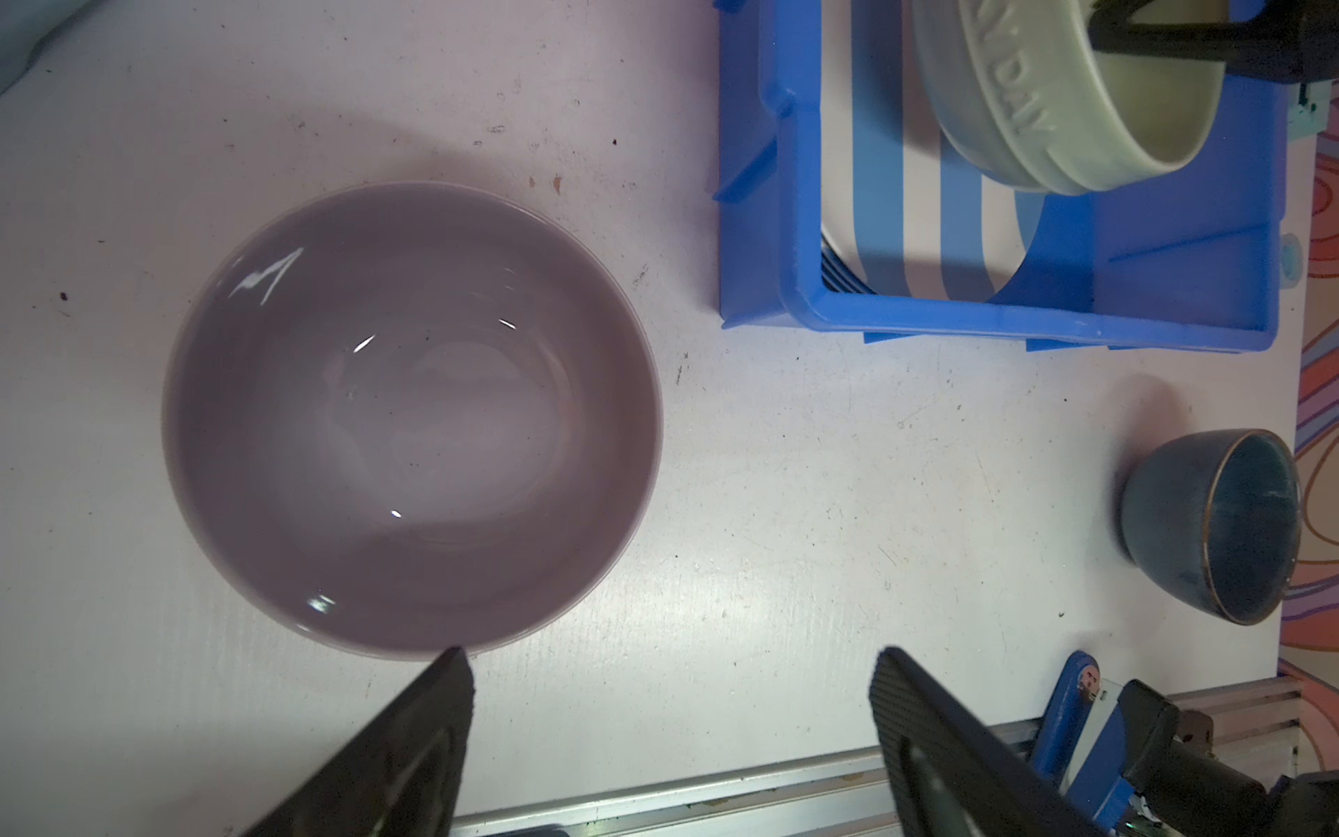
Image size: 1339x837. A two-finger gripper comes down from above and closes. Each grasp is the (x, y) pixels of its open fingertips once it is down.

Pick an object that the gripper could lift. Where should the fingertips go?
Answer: [[542, 391], [627, 256]]

